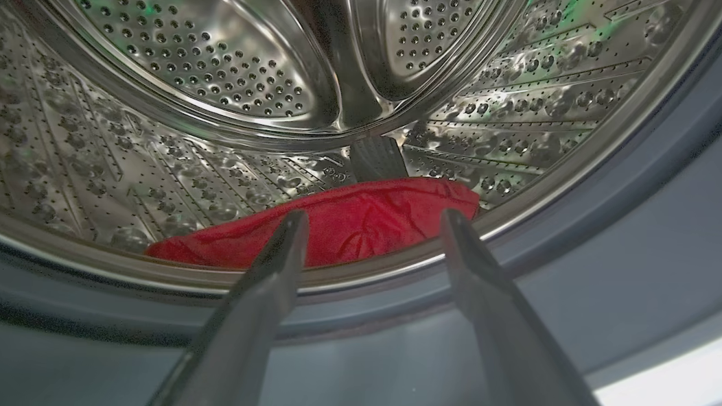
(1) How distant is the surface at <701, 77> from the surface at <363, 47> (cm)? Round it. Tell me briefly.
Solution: The surface at <363, 47> and the surface at <701, 77> are 35 centimetres apart.
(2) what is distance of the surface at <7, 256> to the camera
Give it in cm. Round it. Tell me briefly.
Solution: The range from the camera to the surface at <7, 256> is 14 centimetres.
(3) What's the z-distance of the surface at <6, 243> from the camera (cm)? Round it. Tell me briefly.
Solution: The surface at <6, 243> is at a depth of 14 centimetres.
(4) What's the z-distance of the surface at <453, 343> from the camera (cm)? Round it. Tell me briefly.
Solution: The surface at <453, 343> has a depth from the camera of 18 centimetres.
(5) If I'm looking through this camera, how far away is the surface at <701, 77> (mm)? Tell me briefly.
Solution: The surface at <701, 77> is at a depth of 130 millimetres.
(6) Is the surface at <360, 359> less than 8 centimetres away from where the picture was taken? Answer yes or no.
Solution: no
